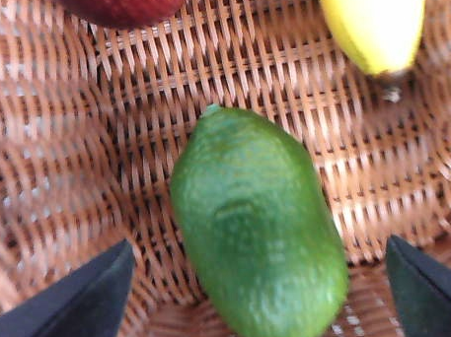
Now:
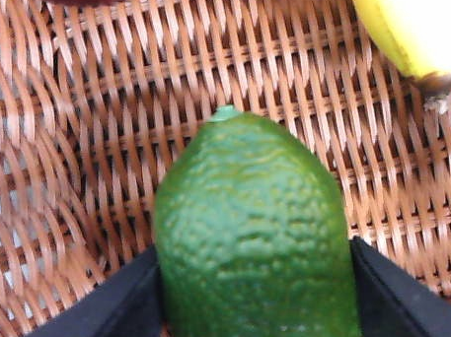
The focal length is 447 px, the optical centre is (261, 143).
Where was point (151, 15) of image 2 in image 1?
[173, 36]
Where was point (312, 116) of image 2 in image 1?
[300, 112]
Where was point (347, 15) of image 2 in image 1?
[324, 33]
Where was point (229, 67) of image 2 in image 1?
[234, 75]
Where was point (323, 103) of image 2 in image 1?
[308, 102]
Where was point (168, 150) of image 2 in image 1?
[186, 141]
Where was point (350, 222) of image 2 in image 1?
[333, 195]
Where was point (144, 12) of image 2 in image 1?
[167, 34]
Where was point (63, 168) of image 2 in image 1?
[105, 156]
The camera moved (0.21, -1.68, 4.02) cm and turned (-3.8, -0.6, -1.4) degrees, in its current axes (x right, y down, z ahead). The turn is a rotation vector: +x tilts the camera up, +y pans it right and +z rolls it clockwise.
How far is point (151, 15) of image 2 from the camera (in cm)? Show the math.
Same point in image 1: (173, 36)
Lens distortion: small
With the camera's turn undone = (173, 36) rotated by (3.8, 0.6, 1.4) degrees = (179, 2)
Disparity in x = 179 - 151 = 28 px
Pixels from centre = 179 - 261 = -82 px
Depth = (focal length * move right - pixels from centre * move ahead) / disparity = (447 * 0.21 - (-82) * 4.02) / 28 = (93.87 - (-329.64)) / 28 = 423.51 / 28 = 15.1 cm
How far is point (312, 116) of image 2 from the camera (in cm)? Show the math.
Same point in image 1: (300, 112)
Lens distortion: small
With the camera's turn undone = (300, 112) rotated by (3.8, 0.6, 1.4) degrees = (306, 83)
Disparity in y = 83 - 116 = -33 px
Pixels from centre = 83 - 143 = -60 px
Depth = (focal length * move down - pixels from centre * move ahead) / disparity = (447 * (-1.68) - (-60) * 4.02) / (-33) = (-750.96 - (-241.2)) / (-33) = -509.76 / (-33) = 15.4 cm
